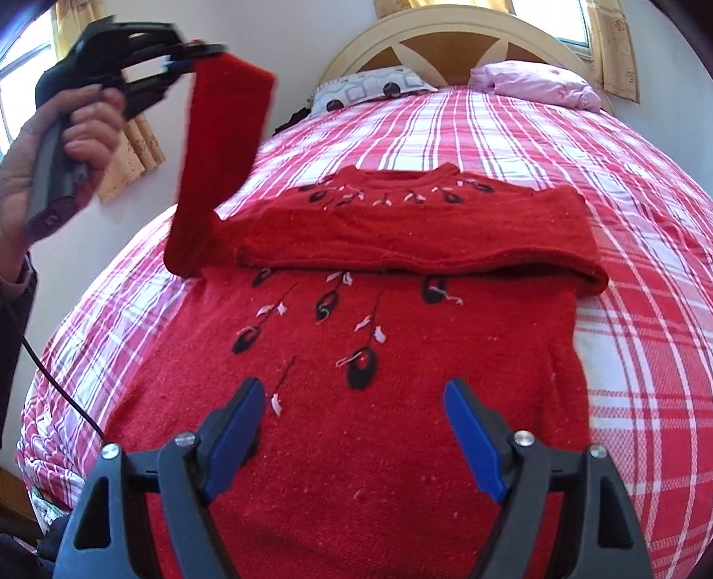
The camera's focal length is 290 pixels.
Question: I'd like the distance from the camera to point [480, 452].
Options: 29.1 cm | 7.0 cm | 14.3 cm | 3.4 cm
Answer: 7.0 cm

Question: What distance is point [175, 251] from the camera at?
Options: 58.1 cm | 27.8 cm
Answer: 27.8 cm

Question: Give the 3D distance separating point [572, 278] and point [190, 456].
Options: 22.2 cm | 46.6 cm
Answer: 22.2 cm

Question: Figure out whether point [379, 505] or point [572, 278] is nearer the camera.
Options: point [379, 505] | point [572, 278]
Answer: point [379, 505]

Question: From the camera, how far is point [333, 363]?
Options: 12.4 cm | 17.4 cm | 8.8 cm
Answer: 17.4 cm

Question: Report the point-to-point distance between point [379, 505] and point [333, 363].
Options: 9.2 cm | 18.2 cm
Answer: 9.2 cm

